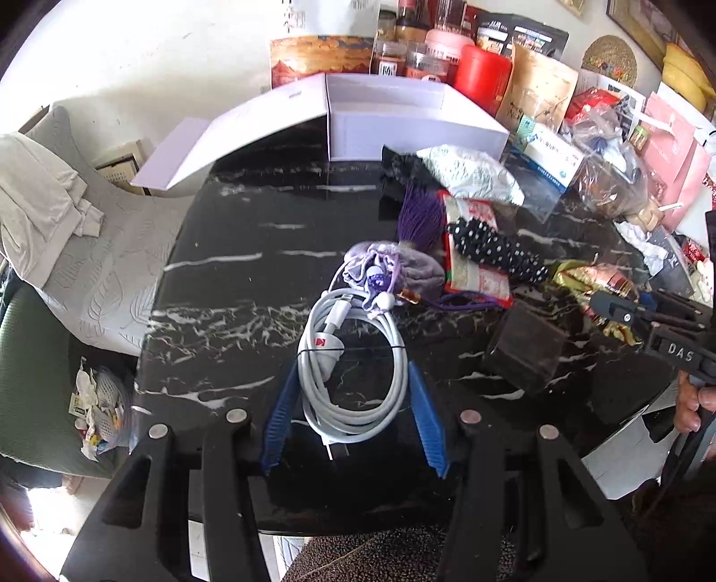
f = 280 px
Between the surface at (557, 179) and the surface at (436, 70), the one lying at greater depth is the surface at (436, 70).
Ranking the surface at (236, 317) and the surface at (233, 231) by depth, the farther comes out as the surface at (233, 231).
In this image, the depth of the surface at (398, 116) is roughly 10 inches.
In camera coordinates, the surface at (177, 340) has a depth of 6 inches.
